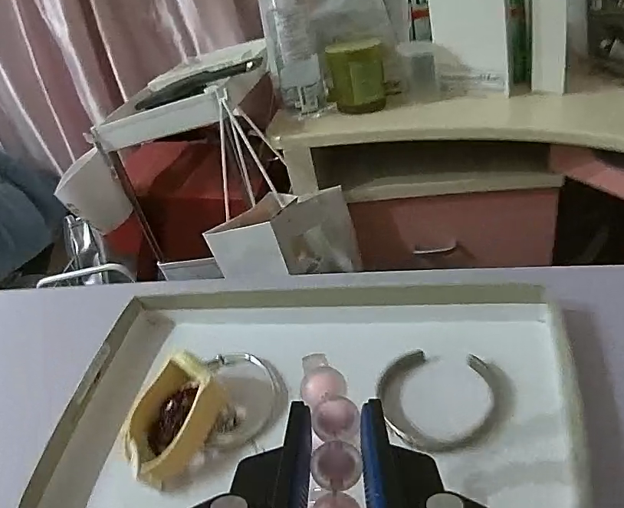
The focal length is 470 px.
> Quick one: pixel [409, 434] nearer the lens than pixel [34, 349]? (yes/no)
yes
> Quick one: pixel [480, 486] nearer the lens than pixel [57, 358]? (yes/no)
yes
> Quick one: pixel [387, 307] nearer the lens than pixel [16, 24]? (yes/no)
yes
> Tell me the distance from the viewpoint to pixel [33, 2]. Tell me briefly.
Pixel [33, 2] is at a depth of 81.7 cm.
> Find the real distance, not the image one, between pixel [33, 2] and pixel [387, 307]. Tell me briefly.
The distance from pixel [33, 2] to pixel [387, 307] is 104.8 cm.
